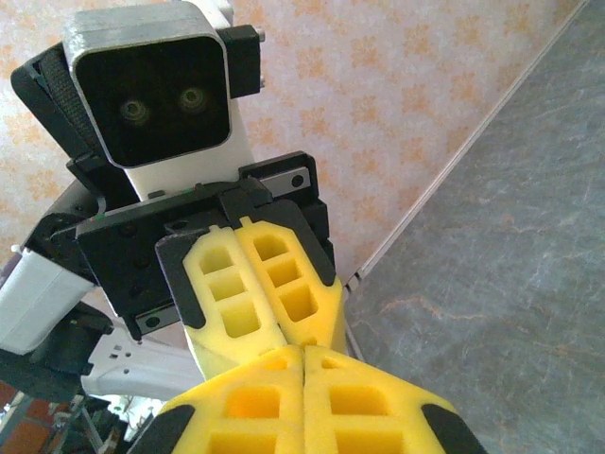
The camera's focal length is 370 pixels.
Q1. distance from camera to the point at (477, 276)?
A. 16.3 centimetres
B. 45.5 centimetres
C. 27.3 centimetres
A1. B

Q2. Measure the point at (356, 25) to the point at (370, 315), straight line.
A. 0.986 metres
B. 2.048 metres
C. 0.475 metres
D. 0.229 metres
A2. C

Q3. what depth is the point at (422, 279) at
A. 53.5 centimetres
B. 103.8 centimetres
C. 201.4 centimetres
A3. A

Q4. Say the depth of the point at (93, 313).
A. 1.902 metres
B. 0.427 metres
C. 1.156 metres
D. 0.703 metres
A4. B

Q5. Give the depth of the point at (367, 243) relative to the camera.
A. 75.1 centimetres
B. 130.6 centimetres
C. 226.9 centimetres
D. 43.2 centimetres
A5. A

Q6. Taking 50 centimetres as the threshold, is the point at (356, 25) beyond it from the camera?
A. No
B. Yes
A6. B

